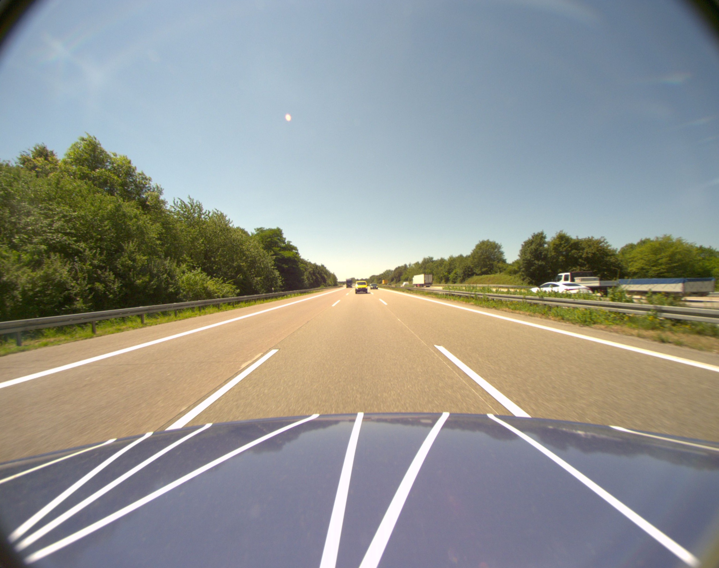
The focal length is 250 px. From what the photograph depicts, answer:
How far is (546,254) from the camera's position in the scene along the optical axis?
52.7 meters

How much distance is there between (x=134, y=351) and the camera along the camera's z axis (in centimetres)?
681

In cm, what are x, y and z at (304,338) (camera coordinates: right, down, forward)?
(-173, 159, 775)

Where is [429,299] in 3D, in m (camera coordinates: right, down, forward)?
(6.06, 1.15, 22.41)

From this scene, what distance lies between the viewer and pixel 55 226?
13.6 m

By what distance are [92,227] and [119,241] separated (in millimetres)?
1468

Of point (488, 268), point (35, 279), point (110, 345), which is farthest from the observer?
point (488, 268)

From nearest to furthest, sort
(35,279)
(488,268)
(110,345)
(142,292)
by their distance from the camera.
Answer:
(110,345), (35,279), (142,292), (488,268)

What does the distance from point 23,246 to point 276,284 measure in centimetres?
2835

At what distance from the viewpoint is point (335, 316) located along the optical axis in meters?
12.8

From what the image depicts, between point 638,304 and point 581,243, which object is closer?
point 638,304

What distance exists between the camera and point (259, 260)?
1360 inches

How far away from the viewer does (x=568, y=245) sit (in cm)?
5181

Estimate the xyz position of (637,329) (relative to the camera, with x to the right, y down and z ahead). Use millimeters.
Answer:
(7877, 1210, 7205)

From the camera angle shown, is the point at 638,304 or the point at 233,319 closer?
the point at 638,304

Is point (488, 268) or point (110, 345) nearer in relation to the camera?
point (110, 345)

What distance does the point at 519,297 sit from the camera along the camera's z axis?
13113 mm

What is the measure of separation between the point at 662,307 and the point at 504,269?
219 ft

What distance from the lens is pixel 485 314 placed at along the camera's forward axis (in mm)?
12001

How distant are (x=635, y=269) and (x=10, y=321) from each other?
245 ft

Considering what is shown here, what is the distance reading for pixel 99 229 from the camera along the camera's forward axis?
17.3 m

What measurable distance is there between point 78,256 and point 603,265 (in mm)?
71489

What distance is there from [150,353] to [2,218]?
13770mm
